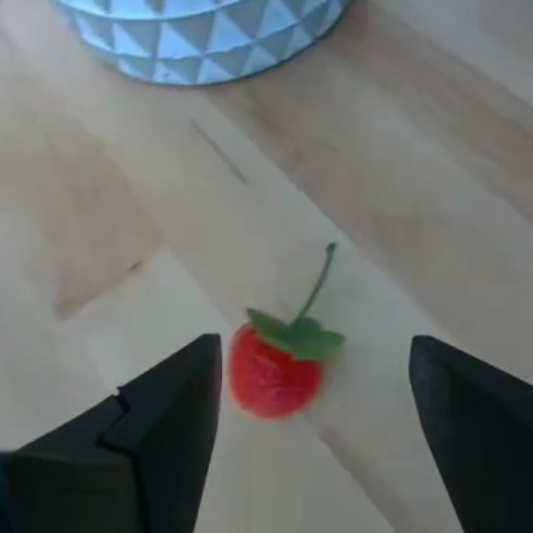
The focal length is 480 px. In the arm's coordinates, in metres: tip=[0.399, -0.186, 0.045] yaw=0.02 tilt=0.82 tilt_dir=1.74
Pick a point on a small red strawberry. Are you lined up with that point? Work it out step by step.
Small red strawberry: at (273, 376)
Going straight down, the gripper lands at: (327, 384)
Offset right in the image ≈ -0.014 m
Offset up in the image ≈ 0.000 m
Image right, in the arm's axes = (cos(yaw), sin(yaw)) = (cos(0.02), sin(0.02)) = (1.000, 0.020)
Image up, in the arm's axes = (-sin(yaw), cos(yaw)) = (-0.020, 1.000)
Move = offset right × image right + offset up × image up = -0.014 × (1.000, 0.020) + 0.000 × (-0.020, 1.000) = (-0.014, 0.000) m
Target = tip + move = (0.399, -0.186) + (-0.014, 0.000) = (0.385, -0.186) m
Length of the move = √((-0.014)² + 0.000²) = 0.014 m
Lined up (within 0.02 m)? 0.014 < 0.02, so yes
